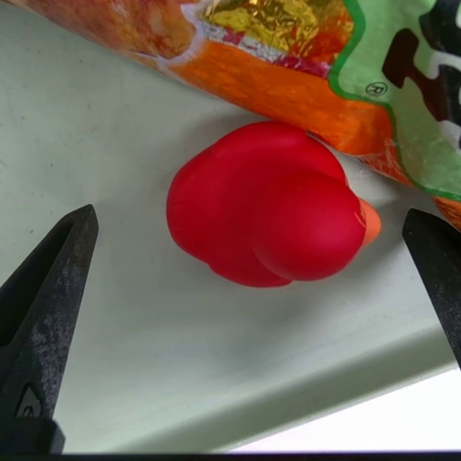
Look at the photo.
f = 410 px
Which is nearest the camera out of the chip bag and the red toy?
The chip bag
